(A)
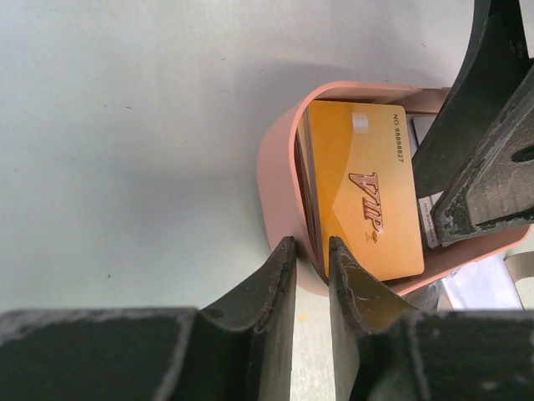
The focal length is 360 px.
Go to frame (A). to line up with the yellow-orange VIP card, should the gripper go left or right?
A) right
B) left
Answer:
A
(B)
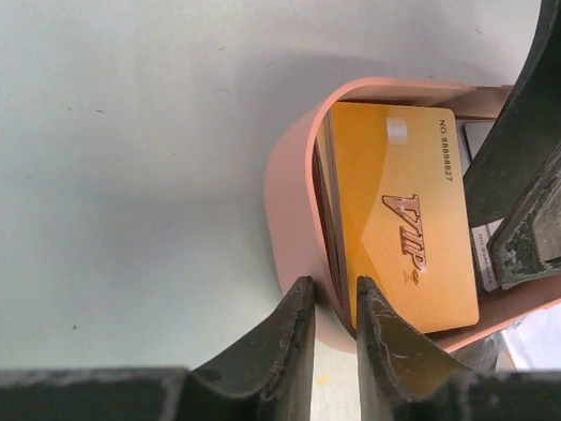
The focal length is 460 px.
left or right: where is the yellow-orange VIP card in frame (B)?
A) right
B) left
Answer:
A
